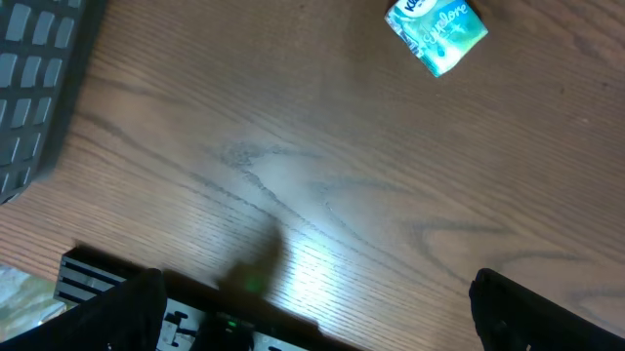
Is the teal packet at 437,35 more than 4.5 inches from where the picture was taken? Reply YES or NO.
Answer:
YES
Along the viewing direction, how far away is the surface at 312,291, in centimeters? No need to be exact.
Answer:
Around 37 centimeters
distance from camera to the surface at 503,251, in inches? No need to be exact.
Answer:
Around 14 inches
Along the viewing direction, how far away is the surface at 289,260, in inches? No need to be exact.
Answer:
Around 14 inches
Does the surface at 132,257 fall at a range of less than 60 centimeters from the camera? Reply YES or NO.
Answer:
YES
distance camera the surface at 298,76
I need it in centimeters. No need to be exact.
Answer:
Around 32 centimeters
